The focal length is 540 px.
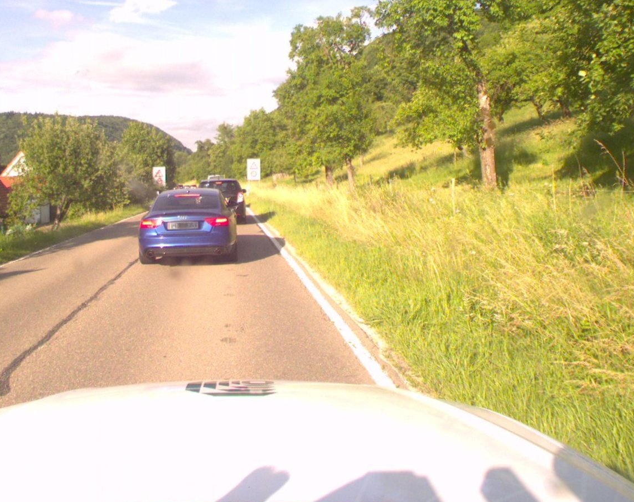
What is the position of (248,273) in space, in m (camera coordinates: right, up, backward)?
(-1.18, -0.35, -8.80)

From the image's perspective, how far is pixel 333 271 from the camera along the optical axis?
8.56 meters

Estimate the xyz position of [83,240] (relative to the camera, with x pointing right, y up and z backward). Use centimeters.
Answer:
(-667, 22, -1453)

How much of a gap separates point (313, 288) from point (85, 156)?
24033mm

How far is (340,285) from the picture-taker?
306 inches

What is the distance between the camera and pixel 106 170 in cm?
2970

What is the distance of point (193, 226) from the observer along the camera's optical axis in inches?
359

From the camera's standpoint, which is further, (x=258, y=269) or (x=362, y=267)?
(x=258, y=269)

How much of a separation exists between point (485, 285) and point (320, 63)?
24328 mm

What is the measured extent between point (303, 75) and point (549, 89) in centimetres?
1953

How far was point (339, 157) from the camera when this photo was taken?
81.5ft

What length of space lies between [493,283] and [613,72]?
5858 millimetres

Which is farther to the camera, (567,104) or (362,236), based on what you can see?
(567,104)

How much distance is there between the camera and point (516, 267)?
701cm

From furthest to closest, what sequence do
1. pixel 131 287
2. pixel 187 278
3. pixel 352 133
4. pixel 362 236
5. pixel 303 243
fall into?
pixel 352 133 → pixel 303 243 → pixel 362 236 → pixel 187 278 → pixel 131 287

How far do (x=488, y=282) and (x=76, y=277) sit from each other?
6321 millimetres

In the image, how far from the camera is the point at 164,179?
52823 mm

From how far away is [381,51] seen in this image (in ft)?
42.9

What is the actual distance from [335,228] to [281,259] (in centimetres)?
405

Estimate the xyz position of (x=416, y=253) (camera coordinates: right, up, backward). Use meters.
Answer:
(1.33, -0.01, -8.18)

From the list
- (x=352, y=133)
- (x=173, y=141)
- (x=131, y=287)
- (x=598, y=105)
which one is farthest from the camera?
(x=173, y=141)

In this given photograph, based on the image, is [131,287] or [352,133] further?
[352,133]

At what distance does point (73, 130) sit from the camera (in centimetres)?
2728
